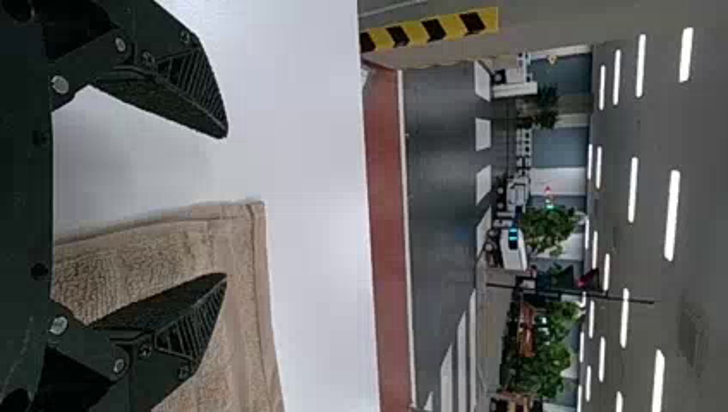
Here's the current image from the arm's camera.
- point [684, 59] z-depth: 4.81m.
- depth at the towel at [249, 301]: 0.25m.
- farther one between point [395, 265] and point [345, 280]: Point [395, 265].
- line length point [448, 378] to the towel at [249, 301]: 4.95m.
